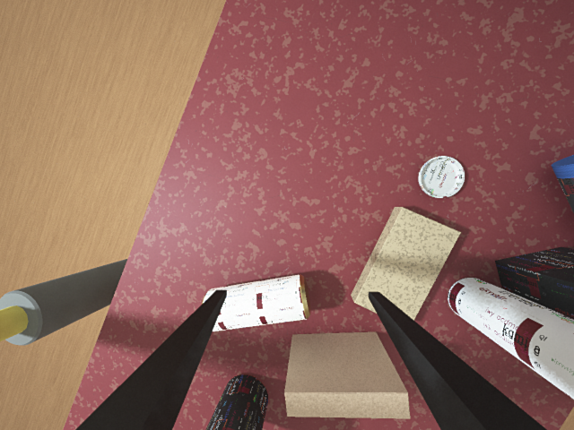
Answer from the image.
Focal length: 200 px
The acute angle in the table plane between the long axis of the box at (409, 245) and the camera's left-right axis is 66 degrees.
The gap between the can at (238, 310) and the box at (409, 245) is 0.056 metres.
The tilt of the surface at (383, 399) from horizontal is 0 degrees.
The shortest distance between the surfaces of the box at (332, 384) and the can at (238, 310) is 0.038 metres.
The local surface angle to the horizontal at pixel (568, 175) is 84 degrees.
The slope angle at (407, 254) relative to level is 0 degrees.
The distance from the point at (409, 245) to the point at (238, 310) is 0.220 metres.
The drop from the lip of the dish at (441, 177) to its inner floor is 0.007 metres.
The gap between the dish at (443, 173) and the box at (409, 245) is 0.029 metres.
